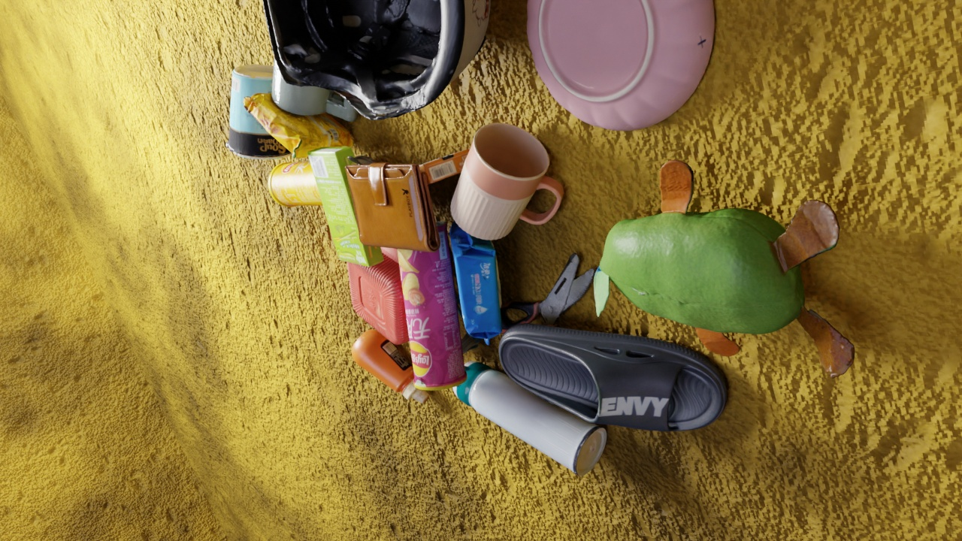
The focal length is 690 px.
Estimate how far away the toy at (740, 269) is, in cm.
61.3
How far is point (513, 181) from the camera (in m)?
0.721
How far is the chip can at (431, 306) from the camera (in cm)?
89.4
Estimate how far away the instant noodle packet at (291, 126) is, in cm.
96.4
